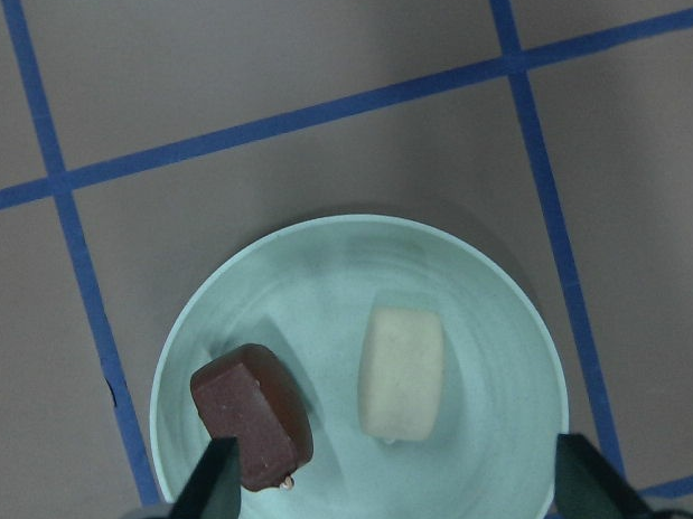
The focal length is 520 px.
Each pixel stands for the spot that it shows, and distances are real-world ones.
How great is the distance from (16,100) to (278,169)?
13.7 centimetres

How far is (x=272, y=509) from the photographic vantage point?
0.882ft

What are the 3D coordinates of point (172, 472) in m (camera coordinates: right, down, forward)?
(-0.084, 0.103, 0.251)

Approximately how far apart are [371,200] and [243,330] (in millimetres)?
93

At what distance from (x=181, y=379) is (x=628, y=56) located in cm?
27.7

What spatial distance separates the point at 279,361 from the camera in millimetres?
256

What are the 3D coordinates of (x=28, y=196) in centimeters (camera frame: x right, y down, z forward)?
(-16.2, -3.2, 26.6)

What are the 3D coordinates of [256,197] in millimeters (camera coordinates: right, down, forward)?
(-46, -32, 266)

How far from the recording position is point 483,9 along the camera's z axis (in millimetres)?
260

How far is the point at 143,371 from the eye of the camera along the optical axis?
0.271 metres

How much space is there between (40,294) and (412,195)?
19.8 cm

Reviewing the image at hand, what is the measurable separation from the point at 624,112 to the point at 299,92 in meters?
0.166

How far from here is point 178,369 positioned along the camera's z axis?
25.2 centimetres

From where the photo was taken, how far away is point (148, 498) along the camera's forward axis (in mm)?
275

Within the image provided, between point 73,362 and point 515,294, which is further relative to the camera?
point 73,362

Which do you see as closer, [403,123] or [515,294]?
[515,294]

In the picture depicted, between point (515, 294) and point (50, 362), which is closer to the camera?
point (515, 294)

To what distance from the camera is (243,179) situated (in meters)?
0.265

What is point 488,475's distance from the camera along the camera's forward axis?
0.265m

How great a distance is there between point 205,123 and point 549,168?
17.7 cm

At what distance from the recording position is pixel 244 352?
23.2 centimetres
